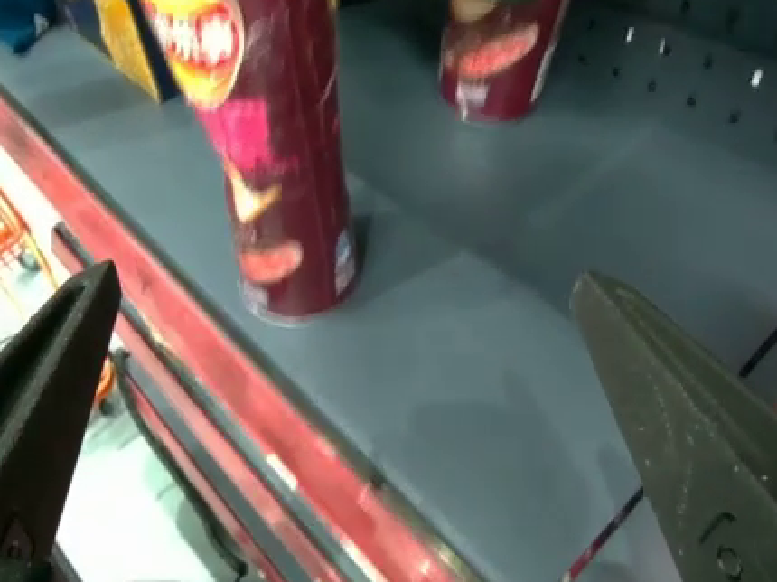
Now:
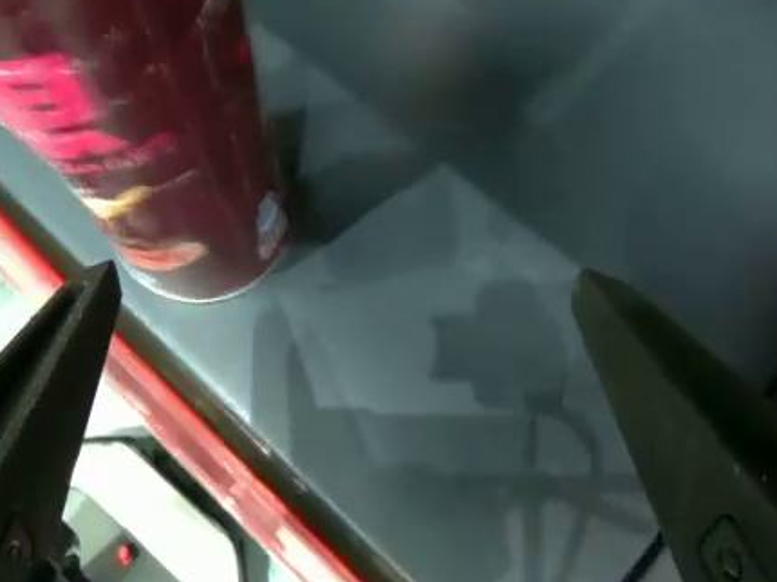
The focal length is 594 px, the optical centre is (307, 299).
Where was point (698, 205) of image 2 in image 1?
[663, 275]
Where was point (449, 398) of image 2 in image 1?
[466, 396]
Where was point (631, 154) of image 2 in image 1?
[609, 243]
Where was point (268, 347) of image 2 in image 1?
[333, 358]
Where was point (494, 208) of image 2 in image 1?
[504, 275]
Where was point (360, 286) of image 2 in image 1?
[403, 322]
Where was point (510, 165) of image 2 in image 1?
[517, 249]
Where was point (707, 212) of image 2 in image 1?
[671, 280]
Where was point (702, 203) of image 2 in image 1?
[666, 274]
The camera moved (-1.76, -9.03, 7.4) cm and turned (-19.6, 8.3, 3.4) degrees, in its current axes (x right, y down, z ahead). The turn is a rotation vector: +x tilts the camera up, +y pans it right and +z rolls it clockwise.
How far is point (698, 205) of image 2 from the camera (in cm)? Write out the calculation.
Same point in image 1: (663, 275)
Lens distortion: small
With the camera's turn undone = (663, 275) rotated by (19.6, -8.3, -3.4) degrees = (569, 50)
Parallax in y = 50 - 205 = -155 px
Pixels from centre = 50 - 299 = -249 px
Depth = (focal length * move down - pixels from centre * move ahead) / parallax = (594 * (-9.03) - (-249) * 7.4) / (-155) = (-5363.82 - (-1842.6)) / (-155) = -3521.22 / (-155) = 22.7 cm
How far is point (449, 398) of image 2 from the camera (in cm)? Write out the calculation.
Same point in image 1: (466, 396)
Lens distortion: small
With the camera's turn undone = (466, 396) rotated by (19.6, -8.3, -3.4) degrees = (376, 184)
Parallax in y = 184 - 398 = -214 px
Pixels from centre = 184 - 299 = -115 px
Depth = (focal length * move down - pixels from centre * move ahead) / parallax = (594 * (-9.03) - (-115) * 7.4) / (-214) = (-5363.82 - (-851)) / (-214) = -4512.82 / (-214) = 21.1 cm
